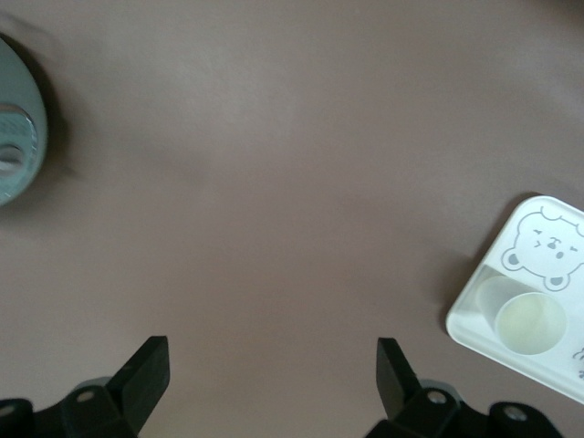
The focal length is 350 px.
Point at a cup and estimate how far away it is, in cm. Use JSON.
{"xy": [526, 321], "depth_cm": 39.3}
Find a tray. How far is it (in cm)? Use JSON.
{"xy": [557, 365], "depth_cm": 47.6}
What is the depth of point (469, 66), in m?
0.418
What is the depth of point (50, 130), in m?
0.487
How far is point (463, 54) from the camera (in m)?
0.416
